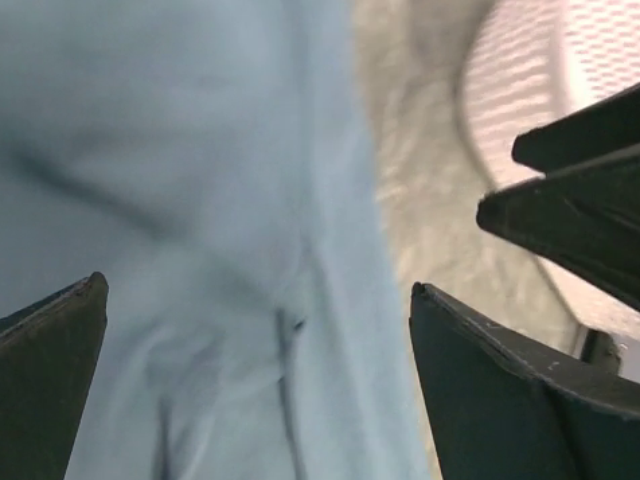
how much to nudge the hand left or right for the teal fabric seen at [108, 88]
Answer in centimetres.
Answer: Left: 6.8 cm
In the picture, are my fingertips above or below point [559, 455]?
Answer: Above
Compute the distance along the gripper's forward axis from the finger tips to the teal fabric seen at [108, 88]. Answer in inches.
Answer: Around 4.2 in
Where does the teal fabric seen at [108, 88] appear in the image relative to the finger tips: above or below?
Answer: Above
